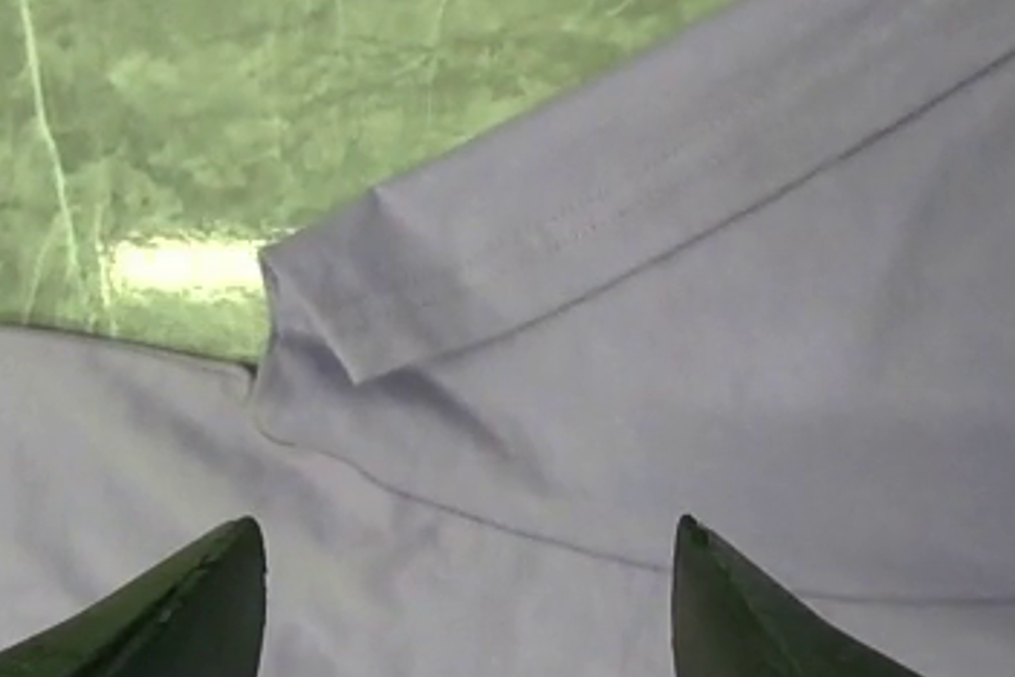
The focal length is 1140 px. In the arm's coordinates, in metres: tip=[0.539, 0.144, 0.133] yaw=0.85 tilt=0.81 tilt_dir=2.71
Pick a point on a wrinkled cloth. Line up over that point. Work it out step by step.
Wrinkled cloth: at (837, 284)
Where the gripper would land: (636, 434)
Error right in the image ≈ 0.043 m
Error up in the image ≈ 0.033 m
Image right, in the arm's axes = (cos(yaw), sin(yaw)) = (cos(0.85), sin(0.85)) = (0.660, 0.751)
Image up, in the arm's axes = (-sin(yaw), cos(yaw)) = (-0.751, 0.660)
Move = error right × image right + error up × image up = 0.043 × (0.660, 0.751) + 0.033 × (-0.751, 0.660) = (0.004, 0.054) m
Goal = tip + move = (0.539, 0.144) + (0.004, 0.054) = (0.543, 0.198) m
Distance to move = √(0.004² + 0.054²) = 0.054 m
Lined up already (within 0.02 m)? 0.054 ≥ 0.02, so no
